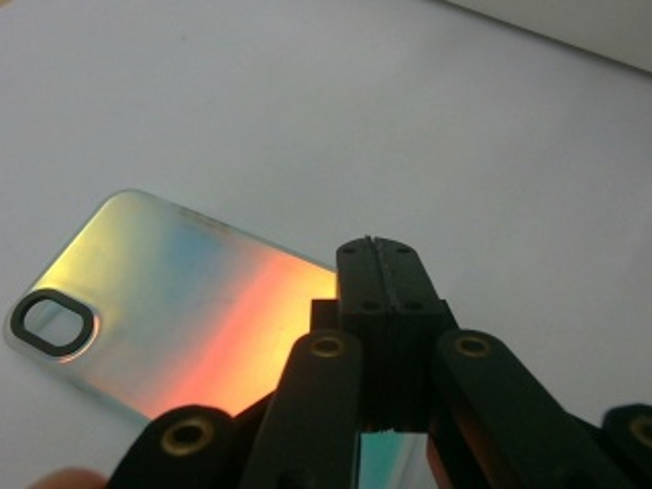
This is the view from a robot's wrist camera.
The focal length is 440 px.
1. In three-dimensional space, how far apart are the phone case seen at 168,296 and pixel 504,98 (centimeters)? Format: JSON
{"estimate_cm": 18.3}
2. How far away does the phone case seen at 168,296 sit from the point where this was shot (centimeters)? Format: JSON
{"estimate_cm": 17.3}
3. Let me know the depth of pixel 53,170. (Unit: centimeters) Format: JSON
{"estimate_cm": 21.0}
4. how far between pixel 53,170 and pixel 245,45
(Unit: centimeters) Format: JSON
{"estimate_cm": 12.1}
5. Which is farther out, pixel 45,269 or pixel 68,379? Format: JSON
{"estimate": "pixel 45,269"}
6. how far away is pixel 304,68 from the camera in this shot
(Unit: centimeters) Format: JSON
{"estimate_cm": 24.0}
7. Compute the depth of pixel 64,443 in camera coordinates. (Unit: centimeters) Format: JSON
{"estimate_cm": 14.7}
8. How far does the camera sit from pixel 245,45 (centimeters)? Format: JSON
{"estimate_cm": 25.3}
